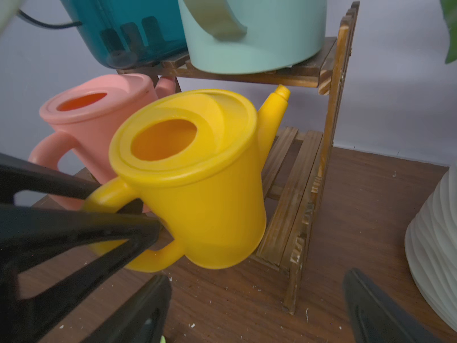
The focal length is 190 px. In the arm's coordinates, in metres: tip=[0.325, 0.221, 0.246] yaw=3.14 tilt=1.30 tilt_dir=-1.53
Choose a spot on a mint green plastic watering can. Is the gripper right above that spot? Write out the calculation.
Mint green plastic watering can: pixel (244, 36)
Going straight down, the gripper lands: below the image
Error right in the image ≈ 0.009 m
Error up in the image ≈ 0.112 m
Image right, in the arm's axes = (cos(yaw), sin(yaw)) = (cos(3.14), sin(3.14)) = (-1.000, 0.002)
Image up, in the arm's axes = (-sin(yaw), cos(yaw)) = (-0.002, -1.000)
Move = error right × image right + error up × image up = 0.009 × (-1.000, 0.002) + 0.112 × (-0.002, -1.000) = (-0.009, -0.112) m
New position = tip + move = (0.325, 0.221) + (-0.009, -0.112) = (0.316, 0.109) m
Length of the move = √((-0.009)² + (-0.112)²) = 0.112 m
Lined up (within 0.02 m)? 0.112 ≥ 0.02, so no
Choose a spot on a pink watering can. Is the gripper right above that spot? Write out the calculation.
Pink watering can: pixel (86, 113)
Going straight down, the gripper lands: below the image
Error right in the image ≈ -0.133 m
Error up in the image ≈ 0.115 m
Image right, in the arm's axes = (cos(yaw), sin(yaw)) = (cos(3.14), sin(3.14)) = (-1.000, 0.002)
Image up, in the arm's axes = (-sin(yaw), cos(yaw)) = (-0.002, -1.000)
Move = error right × image right + error up × image up = -0.133 × (-1.000, 0.002) + 0.115 × (-0.002, -1.000) = (0.133, -0.115) m
New position = tip + move = (0.325, 0.221) + (0.133, -0.115) = (0.458, 0.106) m
Length of the move = √(0.133² + (-0.115)²) = 0.176 m
Lined up (within 0.02 m)? 0.176 ≥ 0.02, so no
